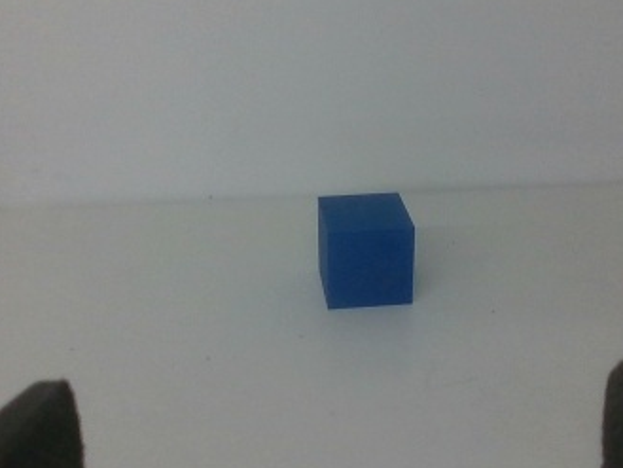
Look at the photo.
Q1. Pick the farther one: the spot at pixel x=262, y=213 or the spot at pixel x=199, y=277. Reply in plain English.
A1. Between the spot at pixel x=262, y=213 and the spot at pixel x=199, y=277, the one lying at greater depth is the spot at pixel x=262, y=213.

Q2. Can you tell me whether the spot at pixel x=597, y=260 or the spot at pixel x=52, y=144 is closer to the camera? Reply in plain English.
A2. Of the spot at pixel x=597, y=260 and the spot at pixel x=52, y=144, the one in front from the camera's view is the spot at pixel x=597, y=260.

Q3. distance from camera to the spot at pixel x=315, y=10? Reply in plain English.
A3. The spot at pixel x=315, y=10 lies at roughly 23.6 inches from the camera.

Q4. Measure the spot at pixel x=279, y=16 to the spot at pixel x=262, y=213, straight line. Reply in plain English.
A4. The direct distance between the spot at pixel x=279, y=16 and the spot at pixel x=262, y=213 works out to 5.6 inches.

